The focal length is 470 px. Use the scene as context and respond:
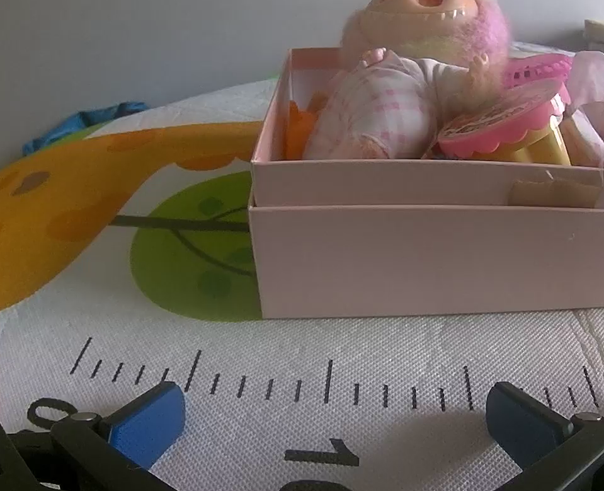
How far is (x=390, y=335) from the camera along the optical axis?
0.17m

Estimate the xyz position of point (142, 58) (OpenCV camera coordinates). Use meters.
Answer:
(-0.366, -0.427, 0.973)

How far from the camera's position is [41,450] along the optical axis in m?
0.08

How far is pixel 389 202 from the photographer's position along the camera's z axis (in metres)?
0.15

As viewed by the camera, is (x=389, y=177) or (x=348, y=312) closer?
(x=389, y=177)

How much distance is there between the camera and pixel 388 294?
0.559 ft

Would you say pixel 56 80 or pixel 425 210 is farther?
pixel 56 80

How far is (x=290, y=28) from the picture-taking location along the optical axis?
0.96 metres

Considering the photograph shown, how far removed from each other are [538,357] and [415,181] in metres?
0.08

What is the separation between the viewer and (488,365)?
15.5 cm

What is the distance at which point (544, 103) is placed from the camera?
143 mm

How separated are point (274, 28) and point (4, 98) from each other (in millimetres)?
695

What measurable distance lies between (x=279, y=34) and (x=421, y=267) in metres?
0.94

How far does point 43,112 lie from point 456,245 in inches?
45.36

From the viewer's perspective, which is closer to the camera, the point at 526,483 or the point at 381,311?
the point at 526,483

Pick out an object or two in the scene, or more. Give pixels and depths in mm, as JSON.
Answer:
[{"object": "fuzzy pink-haired doll", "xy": [415, 67], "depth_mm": 169}, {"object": "pink-and-yellow toy", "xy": [509, 130], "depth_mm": 148}, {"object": "pink box", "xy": [472, 263], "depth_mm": 159}]

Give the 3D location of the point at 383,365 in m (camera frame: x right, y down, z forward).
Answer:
(0.028, 0.042, 0.159)

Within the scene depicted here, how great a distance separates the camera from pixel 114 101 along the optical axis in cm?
102.1
